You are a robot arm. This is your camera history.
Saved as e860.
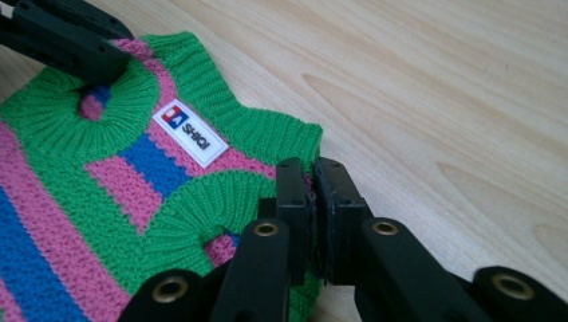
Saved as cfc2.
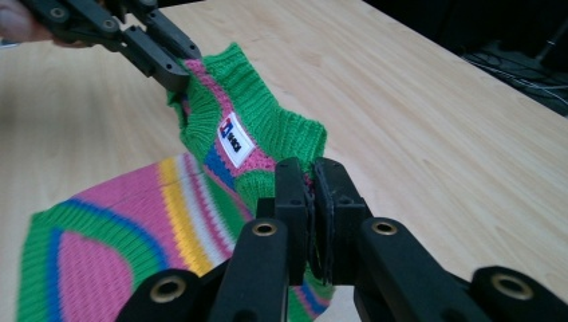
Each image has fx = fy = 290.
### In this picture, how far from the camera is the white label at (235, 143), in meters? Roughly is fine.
0.16 m

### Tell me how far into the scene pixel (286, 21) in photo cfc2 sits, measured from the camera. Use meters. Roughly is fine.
0.44 m

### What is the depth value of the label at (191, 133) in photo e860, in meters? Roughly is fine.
0.11 m

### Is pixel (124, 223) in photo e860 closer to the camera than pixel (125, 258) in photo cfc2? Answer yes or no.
yes

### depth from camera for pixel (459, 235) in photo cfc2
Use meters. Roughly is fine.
0.22 m

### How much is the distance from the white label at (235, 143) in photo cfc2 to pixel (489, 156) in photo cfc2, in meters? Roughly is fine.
0.25 m

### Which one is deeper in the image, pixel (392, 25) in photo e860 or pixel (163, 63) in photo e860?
pixel (392, 25) in photo e860

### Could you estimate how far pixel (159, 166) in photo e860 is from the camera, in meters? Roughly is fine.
0.10 m

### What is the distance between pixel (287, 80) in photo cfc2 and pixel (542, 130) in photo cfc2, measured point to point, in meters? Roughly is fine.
0.27 m

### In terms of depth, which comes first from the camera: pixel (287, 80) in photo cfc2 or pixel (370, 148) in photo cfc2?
pixel (370, 148) in photo cfc2

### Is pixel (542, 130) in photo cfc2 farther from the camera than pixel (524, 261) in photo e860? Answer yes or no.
yes

